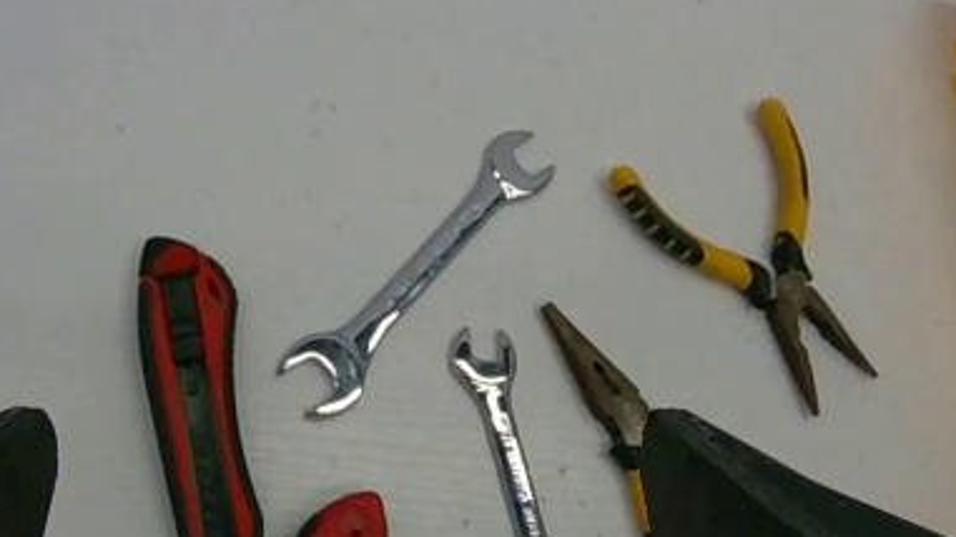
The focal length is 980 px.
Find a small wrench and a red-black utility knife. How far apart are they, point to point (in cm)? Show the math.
Small wrench: at (485, 377), depth ≈ 42.4 cm
Red-black utility knife: at (184, 289), depth ≈ 38.5 cm
Gap across the image ≈ 12.7 cm
Depth gap = 42.4 - 38.5 = 3.9 cm
Distance = √(gap across the image² + depth gap²) = √(12.7² + 3.9²) = 13.3 cm
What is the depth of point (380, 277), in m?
0.427
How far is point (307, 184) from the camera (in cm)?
43.0
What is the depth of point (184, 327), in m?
0.381
